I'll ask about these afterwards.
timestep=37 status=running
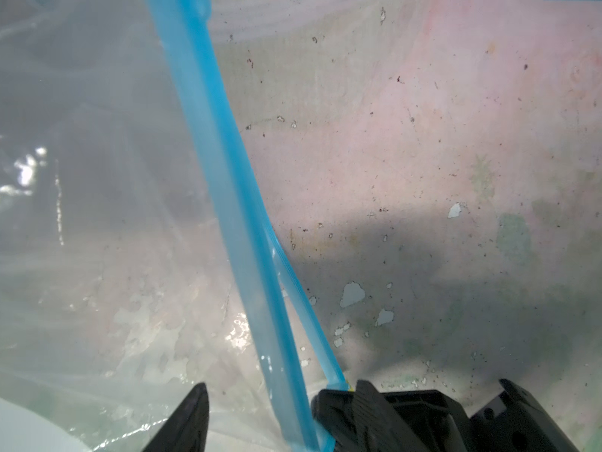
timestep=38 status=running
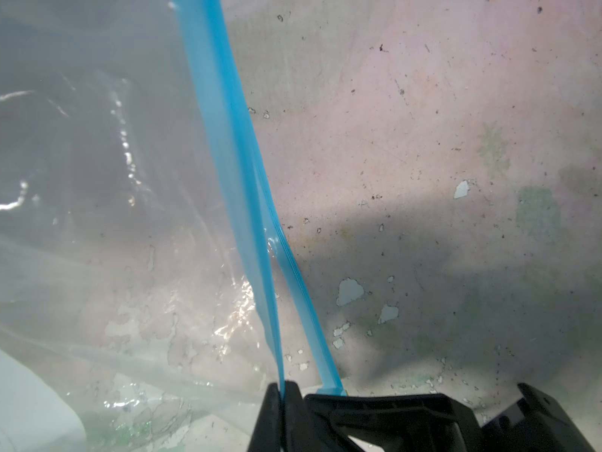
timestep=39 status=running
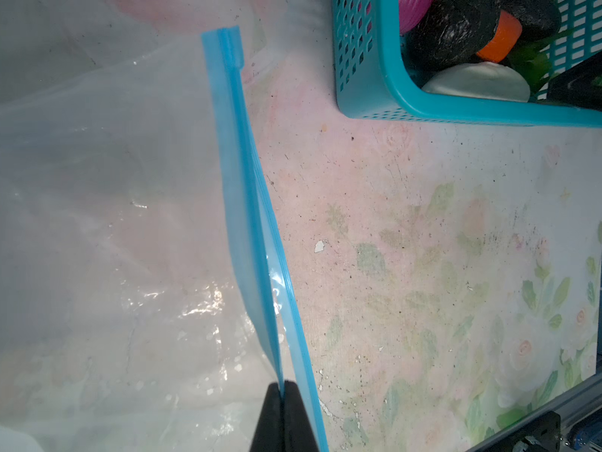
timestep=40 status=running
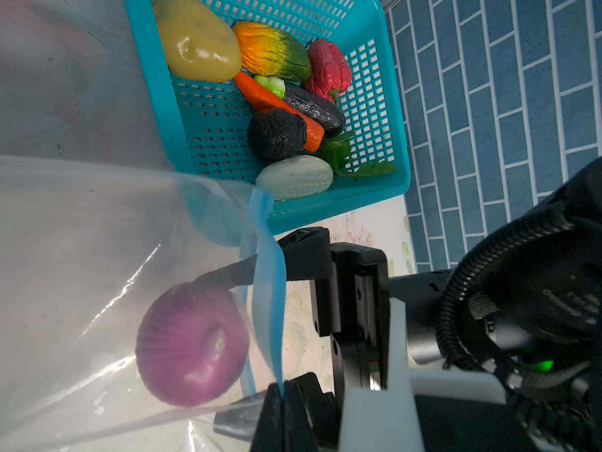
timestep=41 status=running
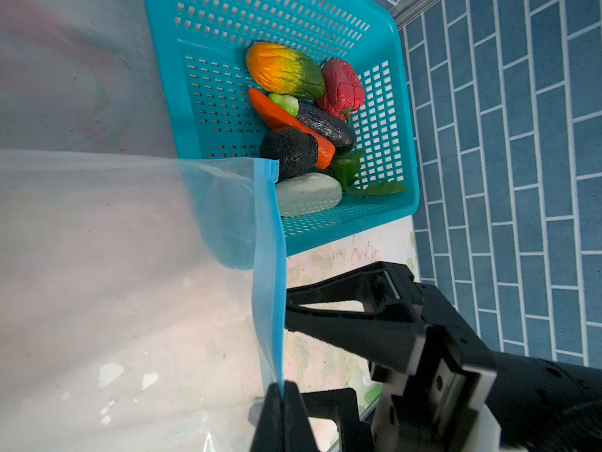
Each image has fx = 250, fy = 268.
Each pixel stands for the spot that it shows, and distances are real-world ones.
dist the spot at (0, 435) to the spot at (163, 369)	0.12 metres
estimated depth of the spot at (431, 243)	0.69 metres
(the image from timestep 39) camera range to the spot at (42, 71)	0.16 metres
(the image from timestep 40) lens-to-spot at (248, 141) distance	0.32 metres
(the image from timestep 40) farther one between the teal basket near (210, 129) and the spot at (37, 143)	the teal basket near (210, 129)
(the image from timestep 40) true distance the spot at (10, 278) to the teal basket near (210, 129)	0.22 metres
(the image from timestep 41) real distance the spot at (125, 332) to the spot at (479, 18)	0.78 metres
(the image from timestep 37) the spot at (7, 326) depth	0.14 metres
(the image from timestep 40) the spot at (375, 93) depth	0.40 metres
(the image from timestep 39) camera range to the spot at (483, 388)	0.36 metres
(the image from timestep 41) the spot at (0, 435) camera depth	0.16 metres
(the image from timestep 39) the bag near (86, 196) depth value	0.17 metres
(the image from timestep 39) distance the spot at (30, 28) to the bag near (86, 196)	0.10 metres
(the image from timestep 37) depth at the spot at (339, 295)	0.19 metres
